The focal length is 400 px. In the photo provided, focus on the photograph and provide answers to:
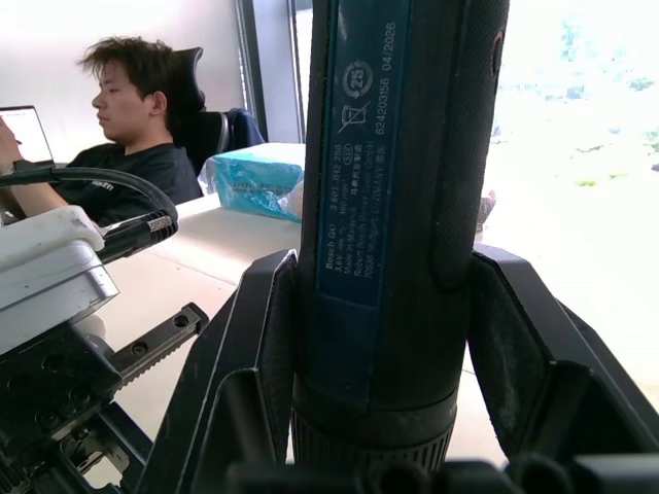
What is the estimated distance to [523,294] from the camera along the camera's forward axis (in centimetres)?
6.8

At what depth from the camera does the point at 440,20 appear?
6.0 centimetres

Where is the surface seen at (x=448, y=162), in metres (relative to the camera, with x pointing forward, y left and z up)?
(0.066, -0.019, 0.014)

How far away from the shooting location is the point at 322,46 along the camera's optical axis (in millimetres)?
68

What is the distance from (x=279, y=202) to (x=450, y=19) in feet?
1.561

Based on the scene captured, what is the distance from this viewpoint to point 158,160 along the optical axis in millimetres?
961

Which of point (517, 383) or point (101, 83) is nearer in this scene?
point (517, 383)

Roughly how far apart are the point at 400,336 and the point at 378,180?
0.094 feet

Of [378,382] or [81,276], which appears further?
[81,276]

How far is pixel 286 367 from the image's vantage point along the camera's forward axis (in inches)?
3.03

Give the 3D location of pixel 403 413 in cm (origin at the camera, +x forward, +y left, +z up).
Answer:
(8.0, -1.4, -3.3)

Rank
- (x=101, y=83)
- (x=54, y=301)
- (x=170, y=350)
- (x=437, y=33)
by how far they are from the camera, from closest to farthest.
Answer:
(x=437, y=33), (x=54, y=301), (x=170, y=350), (x=101, y=83)

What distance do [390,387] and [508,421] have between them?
0.021 metres

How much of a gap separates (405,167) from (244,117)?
1.177 metres

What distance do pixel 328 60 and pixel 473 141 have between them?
0.028m

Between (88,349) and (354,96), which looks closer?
(354,96)

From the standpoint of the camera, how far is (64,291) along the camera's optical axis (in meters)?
0.109

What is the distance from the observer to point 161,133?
42.54 inches

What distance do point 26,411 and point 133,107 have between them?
1.092 metres

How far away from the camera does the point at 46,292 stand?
10.7 cm

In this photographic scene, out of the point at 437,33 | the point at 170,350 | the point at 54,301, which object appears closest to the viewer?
the point at 437,33

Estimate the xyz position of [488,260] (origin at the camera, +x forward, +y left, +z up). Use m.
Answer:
(0.077, -0.030, -0.003)

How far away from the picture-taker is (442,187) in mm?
67
